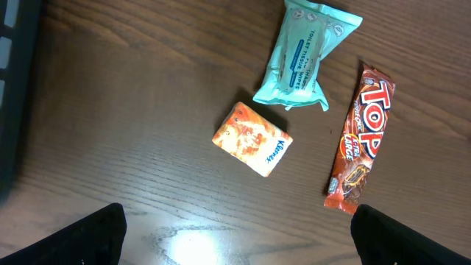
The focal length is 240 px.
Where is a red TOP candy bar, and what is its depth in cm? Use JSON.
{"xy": [369, 113], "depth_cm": 28.3}
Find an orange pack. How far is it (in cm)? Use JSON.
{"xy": [249, 137], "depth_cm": 25.6}
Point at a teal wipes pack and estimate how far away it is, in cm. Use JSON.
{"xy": [318, 26], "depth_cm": 24.0}
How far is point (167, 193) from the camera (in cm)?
28.2
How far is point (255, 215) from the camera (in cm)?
29.7
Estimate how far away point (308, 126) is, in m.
0.295
